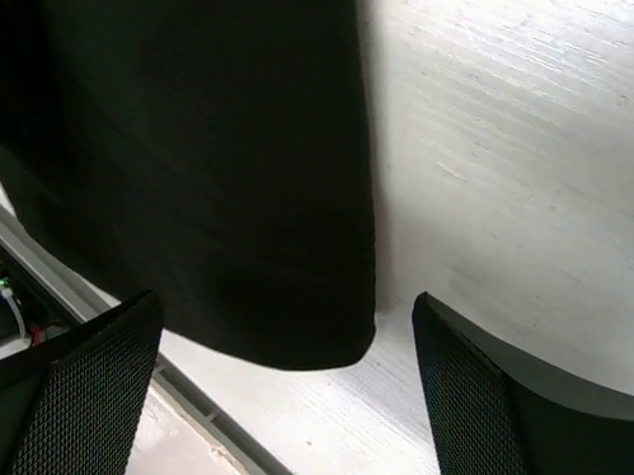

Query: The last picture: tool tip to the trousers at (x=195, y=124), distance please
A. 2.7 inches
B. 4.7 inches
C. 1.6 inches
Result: A
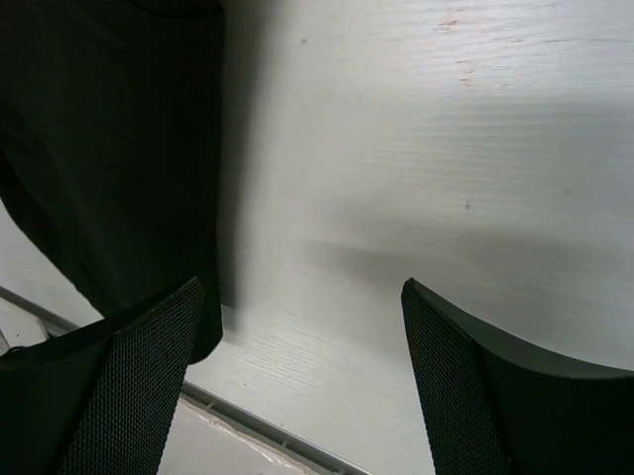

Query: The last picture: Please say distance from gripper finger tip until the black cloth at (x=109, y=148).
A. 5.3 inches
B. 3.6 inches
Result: A
